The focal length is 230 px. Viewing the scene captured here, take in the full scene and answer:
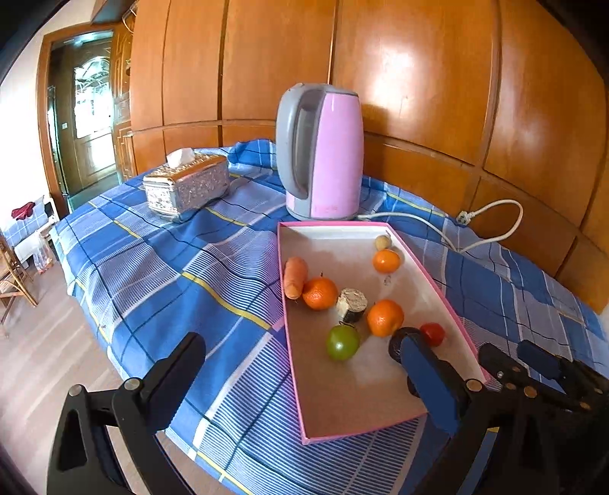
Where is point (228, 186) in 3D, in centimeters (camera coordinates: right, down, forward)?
(-17.3, -18.5, 50.3)

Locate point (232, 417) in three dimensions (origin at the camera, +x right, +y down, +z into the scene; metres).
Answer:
(-0.058, 0.126, 0.158)

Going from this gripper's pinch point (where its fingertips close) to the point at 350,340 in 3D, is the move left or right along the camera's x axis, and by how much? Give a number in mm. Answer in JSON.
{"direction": "right", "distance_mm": 43}

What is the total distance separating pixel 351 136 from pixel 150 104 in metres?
1.017

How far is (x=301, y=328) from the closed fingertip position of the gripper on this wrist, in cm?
10.7

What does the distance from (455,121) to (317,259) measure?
0.442 meters

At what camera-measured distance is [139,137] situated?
0.855 m

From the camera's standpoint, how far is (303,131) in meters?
0.315

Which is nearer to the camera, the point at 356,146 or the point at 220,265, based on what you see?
the point at 220,265

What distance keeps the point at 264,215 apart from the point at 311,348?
0.947 feet

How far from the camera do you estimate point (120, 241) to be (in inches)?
13.71

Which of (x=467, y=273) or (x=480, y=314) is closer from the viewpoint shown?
(x=480, y=314)

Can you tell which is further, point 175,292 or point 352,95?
point 352,95

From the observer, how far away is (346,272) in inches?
12.28

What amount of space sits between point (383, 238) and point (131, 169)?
1.433 m

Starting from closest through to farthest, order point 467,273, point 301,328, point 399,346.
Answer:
point 399,346 → point 301,328 → point 467,273

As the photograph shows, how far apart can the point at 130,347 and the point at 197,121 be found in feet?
2.602

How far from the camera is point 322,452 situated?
14.0 centimetres

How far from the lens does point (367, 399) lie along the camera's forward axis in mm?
176

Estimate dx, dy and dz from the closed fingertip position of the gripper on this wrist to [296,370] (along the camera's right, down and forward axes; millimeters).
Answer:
(-5, 59, 64)

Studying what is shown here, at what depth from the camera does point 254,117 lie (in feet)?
1.913

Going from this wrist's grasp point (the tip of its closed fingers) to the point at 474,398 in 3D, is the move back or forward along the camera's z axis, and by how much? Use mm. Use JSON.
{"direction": "back", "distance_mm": 76}

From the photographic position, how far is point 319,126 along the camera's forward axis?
306 mm

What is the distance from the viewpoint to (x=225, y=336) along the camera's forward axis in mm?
220

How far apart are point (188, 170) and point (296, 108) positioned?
24.9 cm

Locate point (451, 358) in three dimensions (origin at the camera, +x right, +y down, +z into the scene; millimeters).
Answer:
(165, 103, 205)

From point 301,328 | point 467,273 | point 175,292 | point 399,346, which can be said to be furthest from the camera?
point 467,273
